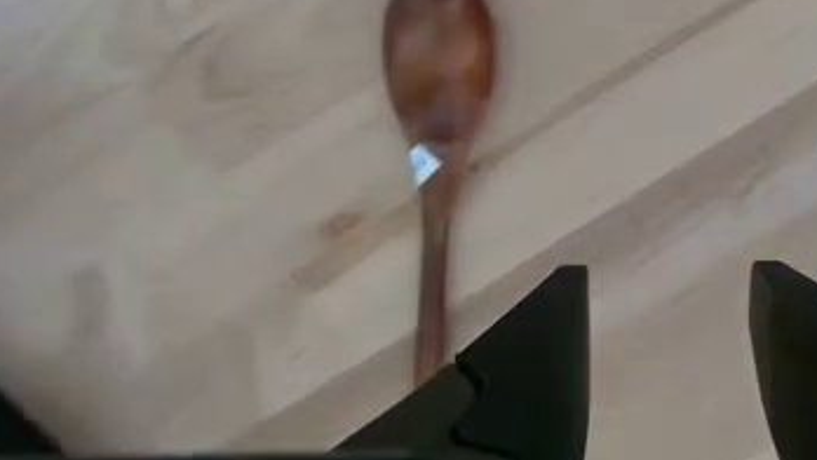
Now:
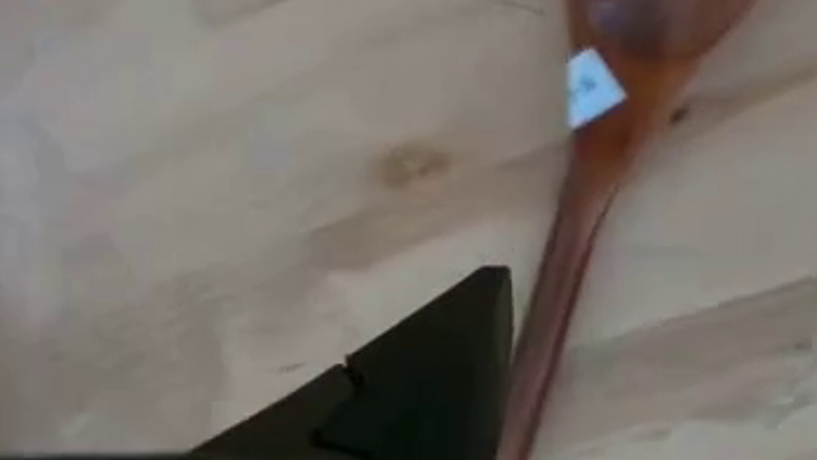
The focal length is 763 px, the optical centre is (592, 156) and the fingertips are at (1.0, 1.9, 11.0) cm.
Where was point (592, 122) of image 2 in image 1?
[428, 180]
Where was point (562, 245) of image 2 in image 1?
[431, 247]
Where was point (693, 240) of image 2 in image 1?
[499, 230]
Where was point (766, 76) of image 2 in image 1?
[506, 142]
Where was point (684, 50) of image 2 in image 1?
[465, 135]
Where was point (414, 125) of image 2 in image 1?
[337, 203]
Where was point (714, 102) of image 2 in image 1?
[486, 159]
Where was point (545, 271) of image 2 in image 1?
[425, 264]
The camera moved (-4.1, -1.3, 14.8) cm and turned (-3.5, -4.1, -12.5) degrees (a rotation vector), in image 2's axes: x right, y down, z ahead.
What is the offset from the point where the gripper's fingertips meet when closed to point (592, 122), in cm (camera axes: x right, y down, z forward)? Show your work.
Match in image 1: (428, 180)
Lens distortion: small
With the camera's turn undone = (428, 180) rotated by (3.5, 4.1, 12.5) degrees = (488, 104)
Parallax in x = 488 - 592 = -104 px
Pixels from centre = 488 - 592 = -104 px
Depth = (focal length · move right - pixels from centre · move ahead) / parallax = (763 · (-4.1) - (-104) · 14.8) / (-104) = (-3128.3 - (-1539.2)) / (-104) = -1589.1 / (-104) = 15.3 cm
Right of the camera = (x - centre x) · depth / focal length = (592 - 592) · 15.3 / 763 = 0.0 cm
Down from the camera = (y - centre y) · depth / focal length = (122 - 156) · 15.3 / 763 = -0.7 cm
Offset = (right, down, depth) - fingertips = (0.0, -0.7, 15.3) - (1.0, 1.9, 11.0) = (-1.0, -2.6, 4.3) cm
Is that point where the fingertips would close? no
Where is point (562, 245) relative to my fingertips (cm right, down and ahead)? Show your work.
Match in image 1: (431, 247)
Lens distortion: small
With the camera's turn undone = (431, 247) rotated by (3.5, 4.1, 12.5) degrees = (477, 169)
Parallax in x = 477 - 562 = -85 px
Pixels from centre = 477 - 592 = -115 px
Depth = (focal length · move right - pixels from centre · move ahead) / parallax = (763 · (-4.1) - (-115) · 14.8) / (-85) = (-3128.3 - (-1702)) / (-85) = -1426.3 / (-85) = 16.8 cm
Right of the camera = (x - centre x) · depth / focal length = (562 - 592) · 16.8 / 763 = -0.7 cm
Down from the camera = (y - centre y) · depth / focal length = (245 - 156) · 16.8 / 763 = 2.0 cm
Offset = (right, down, depth) - fingertips = (-0.7, 2.0, 16.8) - (1.0, 1.9, 11.0) = (-1.7, 0.1, 5.8) cm
Is that point where the fingertips would close? no
